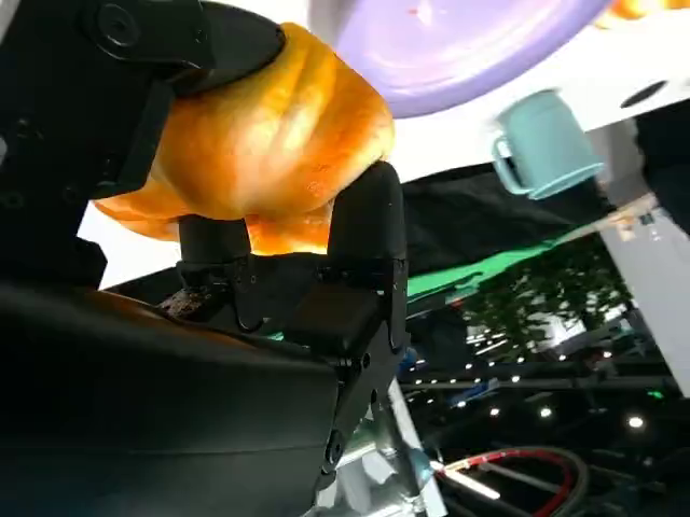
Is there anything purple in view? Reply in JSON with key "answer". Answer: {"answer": "yes"}
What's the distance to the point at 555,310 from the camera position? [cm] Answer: 390 cm
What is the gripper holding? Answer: The gripper is holding an orange-brown, bread-like object.
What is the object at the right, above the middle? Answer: A light blue-green mug
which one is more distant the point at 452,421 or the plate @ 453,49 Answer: the point at 452,421
